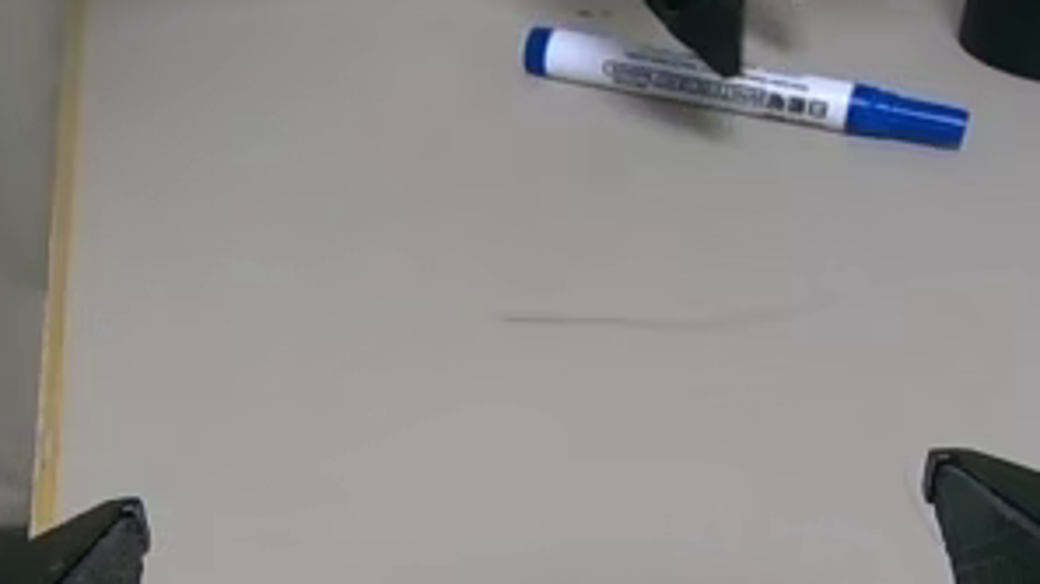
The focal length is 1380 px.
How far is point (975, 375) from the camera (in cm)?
28.5
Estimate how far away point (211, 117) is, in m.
0.358
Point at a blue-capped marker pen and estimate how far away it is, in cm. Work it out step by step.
Location: (562, 54)
Edges: (525, 47), (966, 129)
Span in the image = √((966 − 525)² + (129 − 47)²) = 449 px
Real span ≈ 11.8 cm
Depth = focal length × real span / span in the image = 1380 × 11.8 / 449 = 36.3 cm
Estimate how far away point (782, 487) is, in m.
0.253
